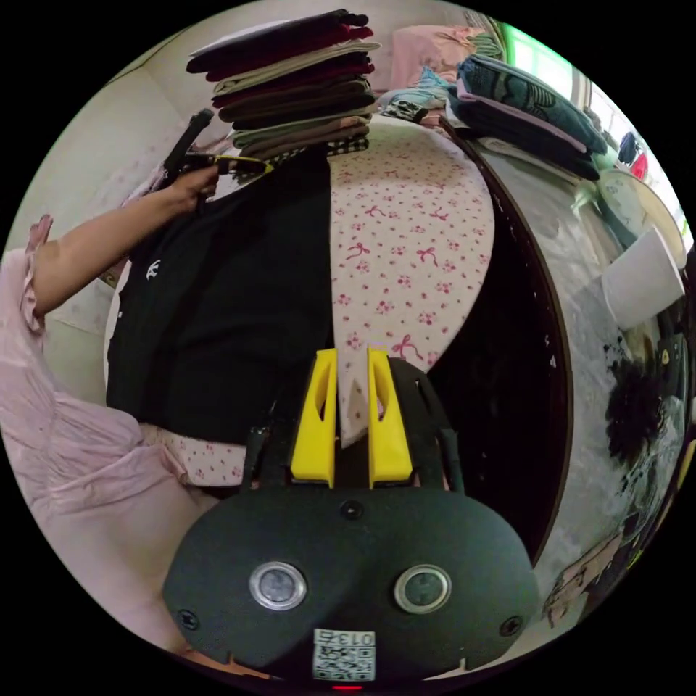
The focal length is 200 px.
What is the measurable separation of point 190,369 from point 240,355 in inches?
5.20

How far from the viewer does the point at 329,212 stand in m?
0.350

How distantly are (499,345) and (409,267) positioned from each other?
0.591ft

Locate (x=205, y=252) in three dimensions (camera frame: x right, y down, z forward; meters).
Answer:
(-0.359, -0.250, 0.396)

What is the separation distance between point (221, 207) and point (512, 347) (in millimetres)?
789

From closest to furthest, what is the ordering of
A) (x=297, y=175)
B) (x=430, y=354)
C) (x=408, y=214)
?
(x=430, y=354)
(x=408, y=214)
(x=297, y=175)

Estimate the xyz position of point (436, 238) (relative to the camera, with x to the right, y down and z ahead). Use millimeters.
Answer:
(148, -193, 294)

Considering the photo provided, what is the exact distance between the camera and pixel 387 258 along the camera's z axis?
301 mm

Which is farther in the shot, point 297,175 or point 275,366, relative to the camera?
point 297,175

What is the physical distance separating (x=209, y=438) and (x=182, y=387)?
4.81 inches

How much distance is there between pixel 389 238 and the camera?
310 millimetres

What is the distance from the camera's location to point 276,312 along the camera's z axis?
30.7cm

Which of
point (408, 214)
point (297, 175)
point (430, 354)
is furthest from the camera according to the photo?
point (297, 175)

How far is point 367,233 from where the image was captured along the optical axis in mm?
321

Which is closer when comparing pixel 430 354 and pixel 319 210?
pixel 430 354

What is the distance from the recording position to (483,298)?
265 millimetres

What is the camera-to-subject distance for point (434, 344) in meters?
0.256

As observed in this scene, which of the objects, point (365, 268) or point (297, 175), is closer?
point (365, 268)

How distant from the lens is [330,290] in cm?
30.2

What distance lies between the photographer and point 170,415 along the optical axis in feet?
1.004

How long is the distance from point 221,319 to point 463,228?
0.471 m

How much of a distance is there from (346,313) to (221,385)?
234mm

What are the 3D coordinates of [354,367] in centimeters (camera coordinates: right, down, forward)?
(0.7, 2.0, 26.8)
